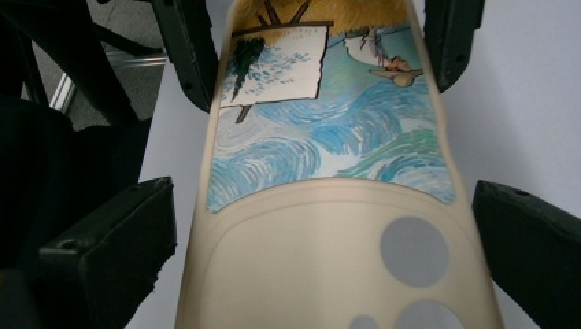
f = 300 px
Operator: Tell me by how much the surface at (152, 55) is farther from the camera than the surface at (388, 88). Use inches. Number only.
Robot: 35.1
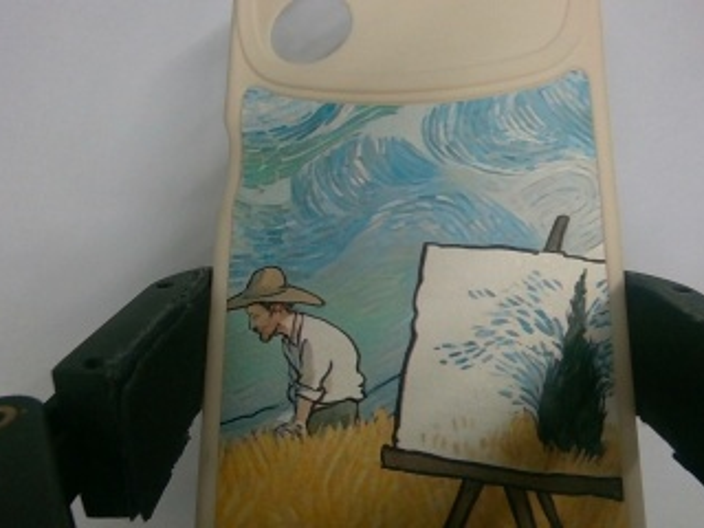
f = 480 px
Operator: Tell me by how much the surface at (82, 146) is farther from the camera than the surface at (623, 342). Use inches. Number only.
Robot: 3.0
